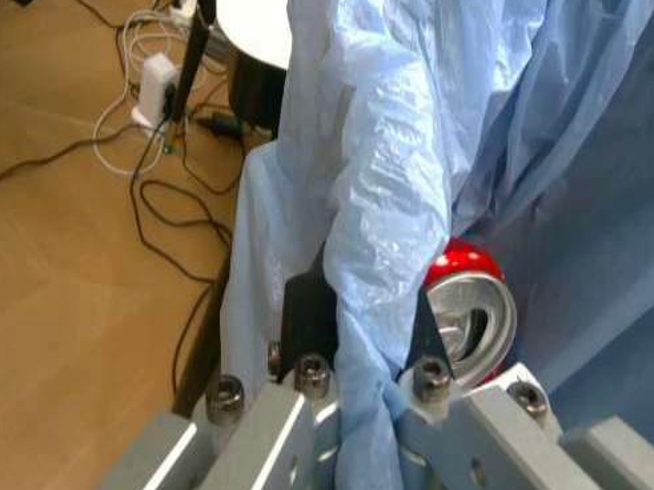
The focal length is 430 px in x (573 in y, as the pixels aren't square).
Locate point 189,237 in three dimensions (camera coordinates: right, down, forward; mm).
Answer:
(-360, -13, 1121)

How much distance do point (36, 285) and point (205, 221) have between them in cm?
41.6

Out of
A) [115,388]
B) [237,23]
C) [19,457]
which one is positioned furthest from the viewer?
[115,388]

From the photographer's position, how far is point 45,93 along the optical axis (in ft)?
3.74

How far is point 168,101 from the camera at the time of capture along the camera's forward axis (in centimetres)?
120.3

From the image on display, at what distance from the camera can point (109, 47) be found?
132.4 cm

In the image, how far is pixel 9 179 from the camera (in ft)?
3.22

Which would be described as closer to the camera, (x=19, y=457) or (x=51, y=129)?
(x=19, y=457)

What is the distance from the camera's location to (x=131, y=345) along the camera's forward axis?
0.92m

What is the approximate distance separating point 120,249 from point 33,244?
17.9 centimetres

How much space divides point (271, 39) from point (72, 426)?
78.2 centimetres

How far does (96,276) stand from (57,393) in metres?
0.22

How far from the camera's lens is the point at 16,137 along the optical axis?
1.04 m

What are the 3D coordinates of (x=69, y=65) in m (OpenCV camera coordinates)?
(-0.741, -0.387, 1.222)

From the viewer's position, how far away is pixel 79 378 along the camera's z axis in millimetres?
844

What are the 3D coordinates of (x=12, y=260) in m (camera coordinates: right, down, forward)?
(-0.678, 0.025, 0.898)

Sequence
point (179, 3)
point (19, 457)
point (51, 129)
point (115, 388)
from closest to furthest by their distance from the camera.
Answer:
1. point (19, 457)
2. point (115, 388)
3. point (51, 129)
4. point (179, 3)

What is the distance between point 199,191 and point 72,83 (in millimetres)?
424

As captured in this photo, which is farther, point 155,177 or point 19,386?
point 155,177

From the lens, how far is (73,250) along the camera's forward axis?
967 millimetres

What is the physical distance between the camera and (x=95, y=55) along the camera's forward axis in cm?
128.4

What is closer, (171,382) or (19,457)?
(19,457)

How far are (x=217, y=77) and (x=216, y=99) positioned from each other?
8.1cm
